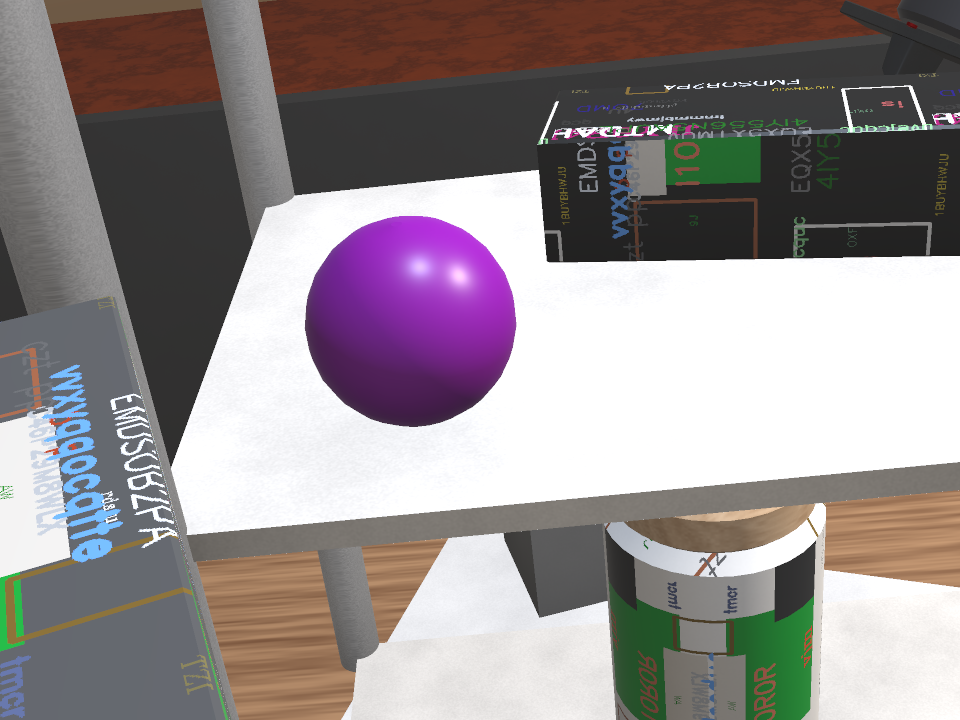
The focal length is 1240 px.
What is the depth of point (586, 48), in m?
3.617
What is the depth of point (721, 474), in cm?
25.2
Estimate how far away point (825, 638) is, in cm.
49.1
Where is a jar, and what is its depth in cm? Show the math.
Position in the image: (717, 614)
Opposite edges: (608, 611), (821, 611)
Size in the image = 821 − 608 = 213 px
Physical size ≈ 6.6 cm
Distance = focal length × physical size / size in the image = 1240 × 6.6 / 213 = 38.4 cm
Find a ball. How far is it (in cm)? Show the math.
Position in the image: (410, 321)
Opposite edges: (305, 321), (515, 321)
Size in the image = 515 − 305 = 210 px
Physical size ≈ 4.5 cm
Distance = focal length × physical size / size in the image = 1240 × 4.5 / 210 = 26.6 cm
